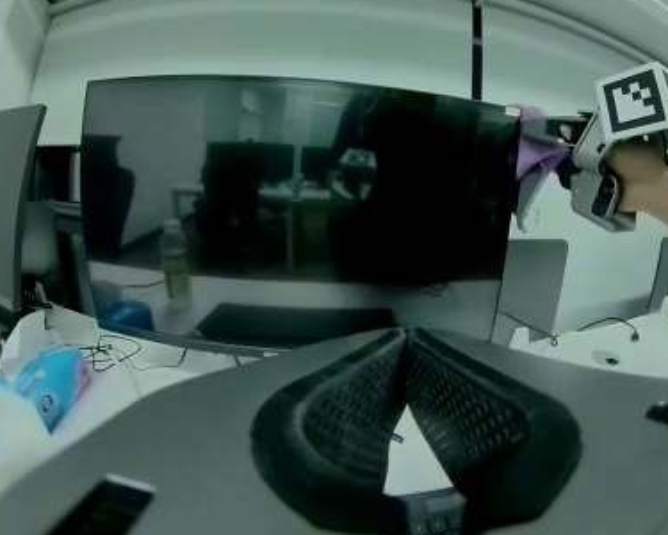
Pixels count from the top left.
Taking depth into account, the spot at [260, 116] and the spot at [200, 93] are 9 cm apart.
The depth at the spot at [236, 353] is 41 cm.
Of the spot at [433, 40] and the spot at [232, 113], the one sitting further away is the spot at [433, 40].
The distance from the camera to the spot at [651, 261] minus the distance to the spot at [200, 93] comes out to 39 cm.
In camera coordinates, the spot at [170, 116] has a depth of 30 cm.
The spot at [260, 116] has a depth from the camera of 29 cm.
The direct distance between the spot at [170, 116] and the spot at [236, 353] works out to 33 cm.
